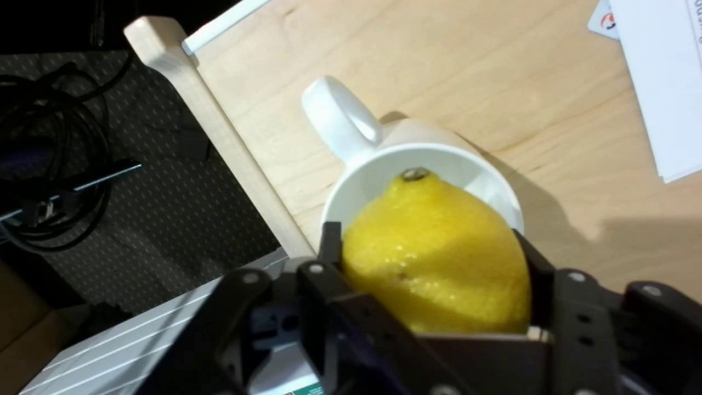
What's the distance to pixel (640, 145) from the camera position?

25.8 centimetres

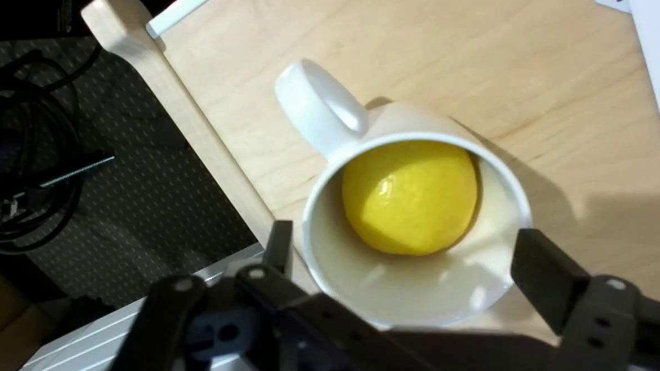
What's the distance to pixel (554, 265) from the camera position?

13.2 centimetres

